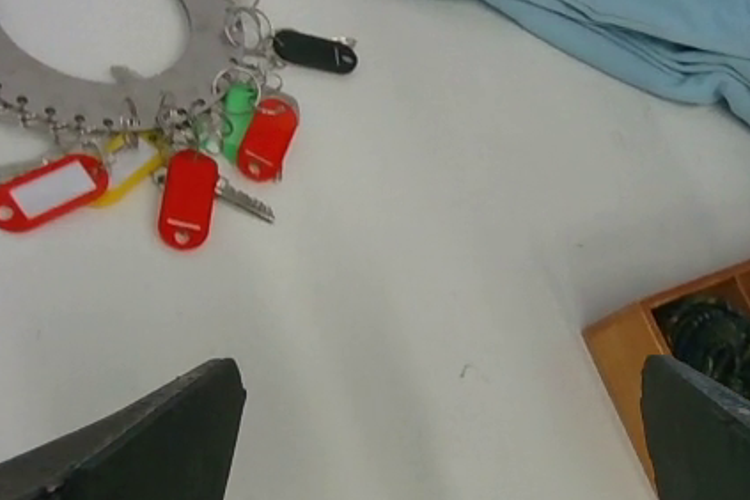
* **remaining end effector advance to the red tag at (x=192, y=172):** 0.161 m
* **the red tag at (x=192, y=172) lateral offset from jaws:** Left: 0.114 m
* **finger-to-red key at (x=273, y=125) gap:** 0.238 m
